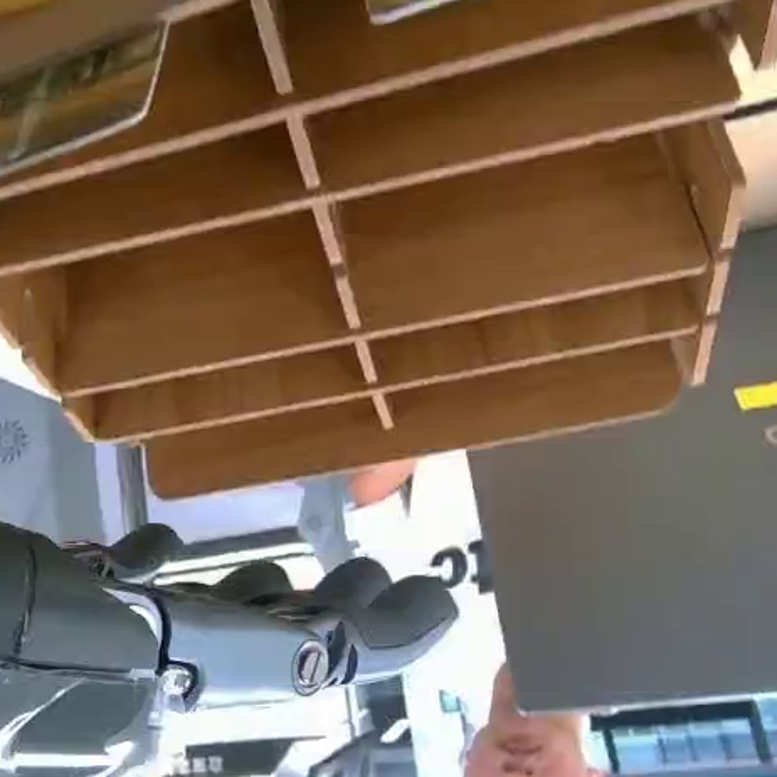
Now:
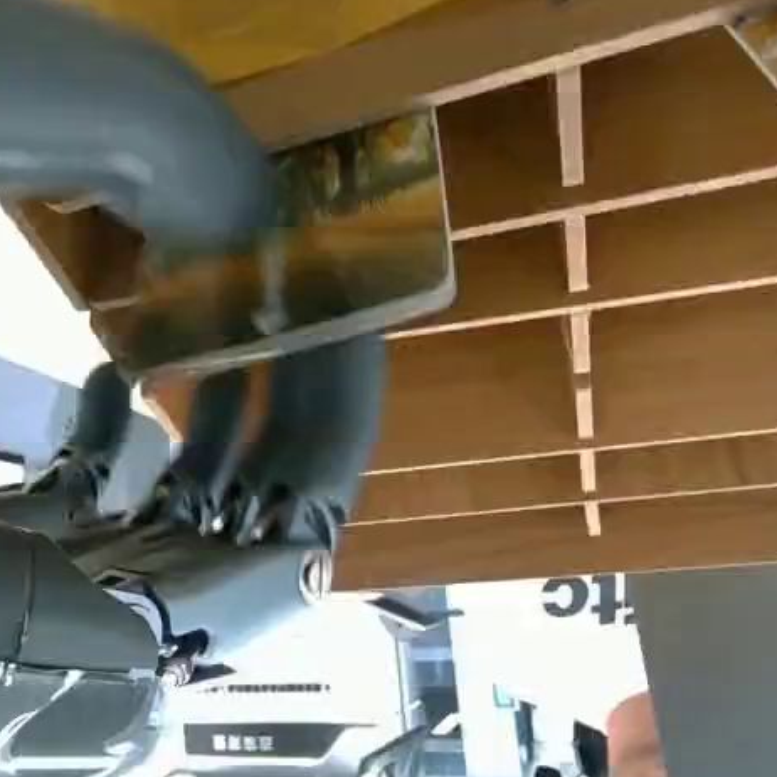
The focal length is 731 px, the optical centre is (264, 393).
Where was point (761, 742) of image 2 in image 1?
[572, 629]
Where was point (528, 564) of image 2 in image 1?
[338, 457]
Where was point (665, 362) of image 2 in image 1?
[417, 262]
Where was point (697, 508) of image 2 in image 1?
[470, 399]
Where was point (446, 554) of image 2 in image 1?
[270, 456]
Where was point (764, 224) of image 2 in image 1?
[450, 127]
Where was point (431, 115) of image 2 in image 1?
[164, 28]
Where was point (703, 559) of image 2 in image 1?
[476, 439]
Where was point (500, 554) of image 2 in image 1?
[315, 453]
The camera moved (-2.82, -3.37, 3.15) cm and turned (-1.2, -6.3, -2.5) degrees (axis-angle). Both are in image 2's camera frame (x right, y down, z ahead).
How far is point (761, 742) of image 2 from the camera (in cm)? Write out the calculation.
Match in image 1: (572, 629)
Lens distortion: small
With the camera's turn undone = (572, 629) rotated by (1.2, 6.3, 2.5) degrees = (658, 640)
Parallax in x = 658 - 761 = -103 px
Pixels from centre = 658 - 264 = 394 px
Depth = (focal length * move right - pixels from centre * move ahead) / parallax = (731 * (-2.82) - 394 * 3.15) / (-103) = (-2061.42 - 1241.1) / (-103) = -3302.52 / (-103) = 32.1 cm
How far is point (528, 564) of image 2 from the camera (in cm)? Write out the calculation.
Match in image 1: (338, 457)
Lens distortion: small
With the camera's turn undone = (338, 457) rotated by (1.2, 6.3, 2.5) degrees = (418, 448)
Parallax in y = 448 - 564 = -116 px
Pixels from centre = 448 - 393 = 55 px
Depth = (focal length * move down - pixels from centre * move ahead) / parallax = (731 * (-3.37) - 55 * 3.15) / (-116) = (-2463.47 - 173.25) / (-116) = -2636.72 / (-116) = 22.7 cm
